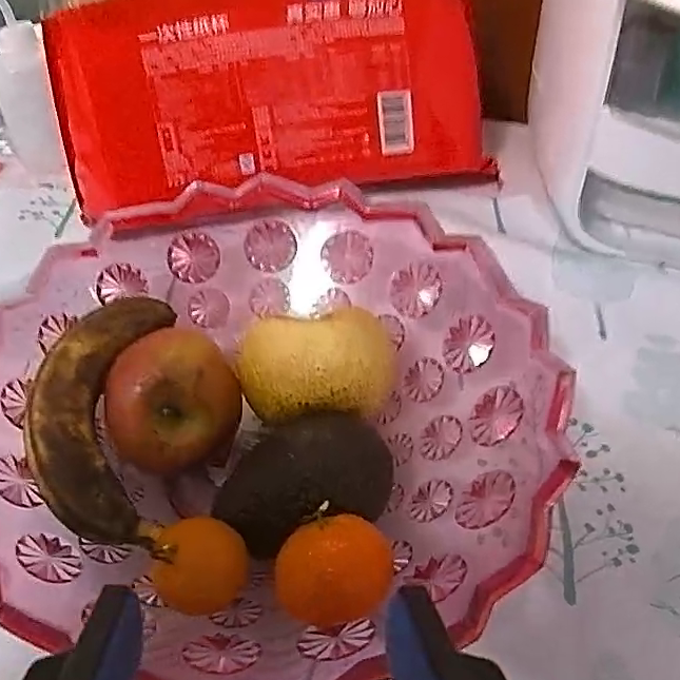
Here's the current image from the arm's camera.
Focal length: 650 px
The side of the image the dark avocado must move toward to reach the red apple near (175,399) is the left.
direction to move the yellow pear to reach the red apple, left or right: left
Relative to the yellow pear, the pink tray near (473,418) is on the right in the image.
